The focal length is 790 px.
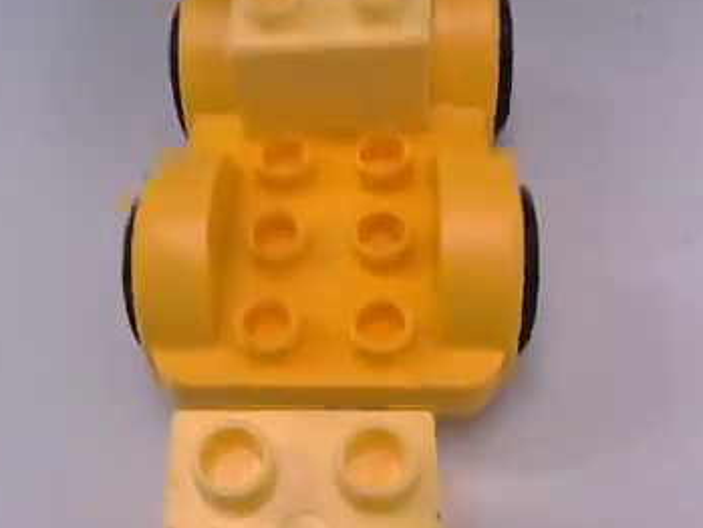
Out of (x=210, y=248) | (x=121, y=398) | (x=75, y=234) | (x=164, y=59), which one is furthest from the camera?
(x=164, y=59)

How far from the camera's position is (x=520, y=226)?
0.377ft

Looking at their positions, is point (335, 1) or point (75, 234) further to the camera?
point (75, 234)

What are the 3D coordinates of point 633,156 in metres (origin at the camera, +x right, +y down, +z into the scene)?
(0.056, -0.021, 0.164)

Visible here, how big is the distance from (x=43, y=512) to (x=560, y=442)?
0.086m

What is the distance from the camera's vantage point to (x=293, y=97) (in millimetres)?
131

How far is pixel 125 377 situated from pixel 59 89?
0.268 feet

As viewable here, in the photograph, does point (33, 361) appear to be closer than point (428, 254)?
No

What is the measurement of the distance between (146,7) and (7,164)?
0.056 meters

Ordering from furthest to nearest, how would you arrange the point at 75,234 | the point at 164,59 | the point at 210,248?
the point at 164,59, the point at 75,234, the point at 210,248

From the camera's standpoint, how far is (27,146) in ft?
0.576

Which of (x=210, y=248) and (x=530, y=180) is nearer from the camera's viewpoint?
(x=210, y=248)

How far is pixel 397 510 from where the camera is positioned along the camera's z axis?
0.093 meters

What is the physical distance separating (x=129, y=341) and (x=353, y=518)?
68mm

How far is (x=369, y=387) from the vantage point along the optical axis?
11.3 cm

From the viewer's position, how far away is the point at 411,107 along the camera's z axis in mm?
133

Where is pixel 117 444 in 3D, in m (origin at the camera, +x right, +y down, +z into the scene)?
(-0.040, 0.031, 0.132)

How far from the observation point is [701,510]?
12.1cm

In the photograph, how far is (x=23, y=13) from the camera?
0.669 feet

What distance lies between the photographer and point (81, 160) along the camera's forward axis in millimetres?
172

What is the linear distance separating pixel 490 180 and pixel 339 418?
4.4 cm

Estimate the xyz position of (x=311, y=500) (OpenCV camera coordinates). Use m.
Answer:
(-0.005, 0.028, 0.093)
